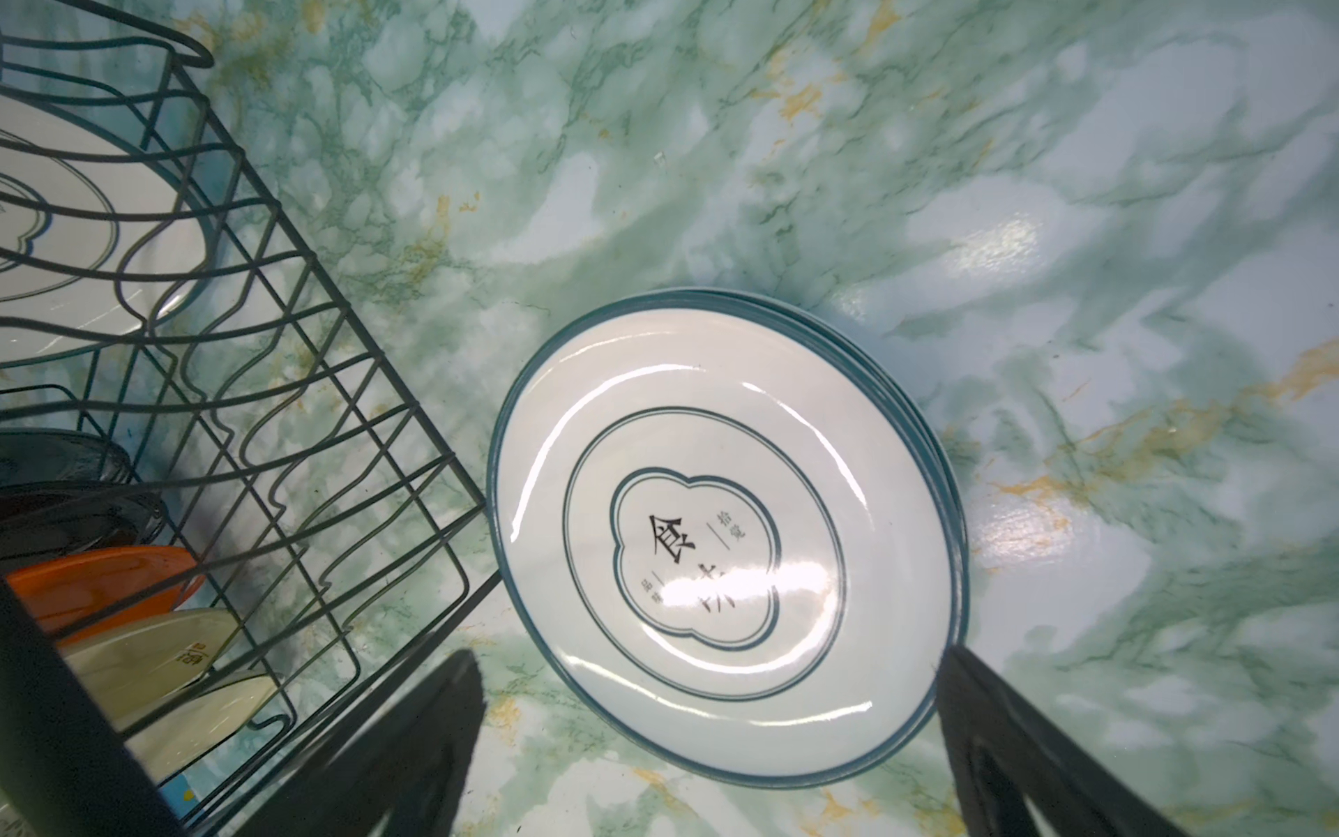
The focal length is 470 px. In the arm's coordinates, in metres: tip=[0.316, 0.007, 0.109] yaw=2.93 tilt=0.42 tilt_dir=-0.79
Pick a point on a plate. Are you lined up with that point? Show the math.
Plate: at (732, 533)
Spot straight below the gripper: (779, 503)
Error right in the image ~ -0.018 m
Error up in the image ~ -0.014 m
Image right, in the arm's axes = (cos(yaw), sin(yaw)) = (cos(2.93), sin(2.93)) = (-0.978, 0.210)
Image up, in the arm's axes = (-sin(yaw), cos(yaw)) = (-0.210, -0.978)
Move = error right * image right + error up * image up = -0.018 * (-0.978, 0.210) + (-0.014) * (-0.210, -0.978) = (0.021, 0.010) m
Target = tip + move = (0.316, 0.007) + (0.021, 0.010) = (0.337, 0.017) m
Distance to move = sqrt(0.021**2 + 0.010**2) = 0.023 m
Lined up (within 0.02 m)? 0.023 >= 0.02, so no
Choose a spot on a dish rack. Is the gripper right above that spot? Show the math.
Dish rack: at (262, 498)
Spot straight below the gripper: (779, 503)
Error right in the image ~ -0.373 m
Error up in the image ~ -0.066 m
Image right, in the arm's axes = (cos(yaw), sin(yaw)) = (cos(2.93), sin(2.93)) = (-0.978, 0.210)
Image up, in the arm's axes = (-sin(yaw), cos(yaw)) = (-0.210, -0.978)
Move = error right * image right + error up * image up = -0.373 * (-0.978, 0.210) + (-0.066) * (-0.210, -0.978) = (0.379, -0.014) m
Target = tip + move = (0.316, 0.007) + (0.379, -0.014) = (0.695, -0.007) m
Distance to move = sqrt(0.379**2 + (-0.014)**2) = 0.379 m
Lined up (within 0.02 m)? 0.379 >= 0.02, so no
